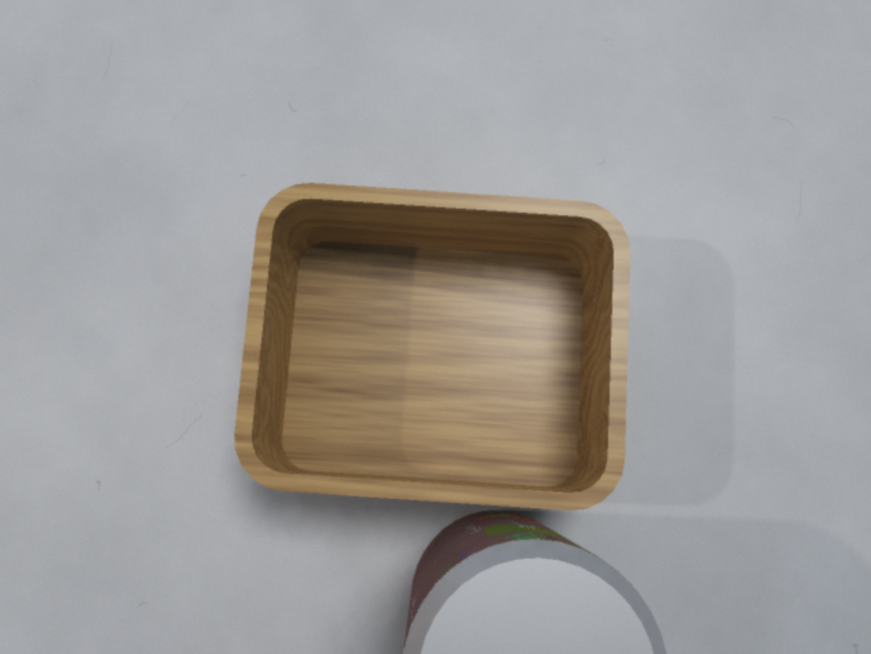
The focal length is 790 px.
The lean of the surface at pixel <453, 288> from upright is 90°.
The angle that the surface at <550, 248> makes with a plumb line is 0°.
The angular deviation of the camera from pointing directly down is 9°.
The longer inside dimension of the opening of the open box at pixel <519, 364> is 0.12 metres.
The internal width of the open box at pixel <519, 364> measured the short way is 0.09 metres.
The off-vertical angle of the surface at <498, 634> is 90°.
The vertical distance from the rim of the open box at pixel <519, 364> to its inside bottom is 0.05 metres.
